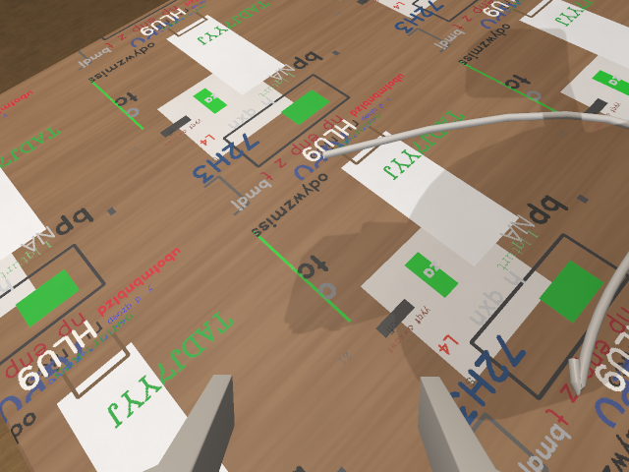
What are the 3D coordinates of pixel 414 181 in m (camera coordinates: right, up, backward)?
(0.047, 0.026, -0.200)

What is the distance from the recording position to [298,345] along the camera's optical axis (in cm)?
16.4

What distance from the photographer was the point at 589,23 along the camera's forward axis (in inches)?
9.78

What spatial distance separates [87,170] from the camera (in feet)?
0.712

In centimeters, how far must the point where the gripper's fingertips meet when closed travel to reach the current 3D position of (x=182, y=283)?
9.1

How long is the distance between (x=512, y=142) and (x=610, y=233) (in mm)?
60

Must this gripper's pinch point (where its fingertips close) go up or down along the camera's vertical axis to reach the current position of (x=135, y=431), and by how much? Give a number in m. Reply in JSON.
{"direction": "down", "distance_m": 0.025}

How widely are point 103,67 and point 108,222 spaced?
0.384 ft

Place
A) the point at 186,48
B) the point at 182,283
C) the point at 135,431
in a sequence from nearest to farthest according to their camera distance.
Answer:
the point at 135,431 → the point at 182,283 → the point at 186,48

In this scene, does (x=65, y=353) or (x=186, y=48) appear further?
(x=186, y=48)

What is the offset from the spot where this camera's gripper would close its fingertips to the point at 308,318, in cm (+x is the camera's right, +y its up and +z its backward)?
(-0.6, 1.3, -5.3)

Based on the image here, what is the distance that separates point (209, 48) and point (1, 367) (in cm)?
20.0

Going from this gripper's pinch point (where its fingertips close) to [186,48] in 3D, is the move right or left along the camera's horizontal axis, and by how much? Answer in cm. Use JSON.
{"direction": "left", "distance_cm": 8.2}

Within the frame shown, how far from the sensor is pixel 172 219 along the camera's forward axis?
7.79 inches

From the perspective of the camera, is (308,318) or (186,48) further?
(186,48)

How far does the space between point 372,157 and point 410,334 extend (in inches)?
3.51

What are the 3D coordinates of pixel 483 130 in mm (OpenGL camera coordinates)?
(85, 53, -213)

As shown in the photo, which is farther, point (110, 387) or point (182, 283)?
point (182, 283)

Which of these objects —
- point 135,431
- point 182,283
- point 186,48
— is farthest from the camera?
point 186,48

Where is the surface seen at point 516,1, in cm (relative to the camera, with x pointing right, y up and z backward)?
(12.5, 14.6, -26.3)

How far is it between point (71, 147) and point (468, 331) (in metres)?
0.216

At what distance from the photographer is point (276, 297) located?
0.574 ft

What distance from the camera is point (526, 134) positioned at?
209 millimetres

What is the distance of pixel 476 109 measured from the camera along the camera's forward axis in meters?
0.220

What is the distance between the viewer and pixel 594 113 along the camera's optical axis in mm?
213

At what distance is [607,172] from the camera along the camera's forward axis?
0.195m

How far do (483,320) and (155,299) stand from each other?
0.133 metres
